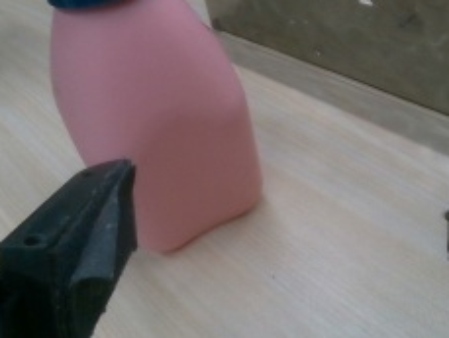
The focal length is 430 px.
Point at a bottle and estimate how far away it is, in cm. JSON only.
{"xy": [144, 79], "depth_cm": 14.1}
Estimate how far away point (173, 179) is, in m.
0.168
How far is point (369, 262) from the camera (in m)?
0.180
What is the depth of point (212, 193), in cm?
18.4
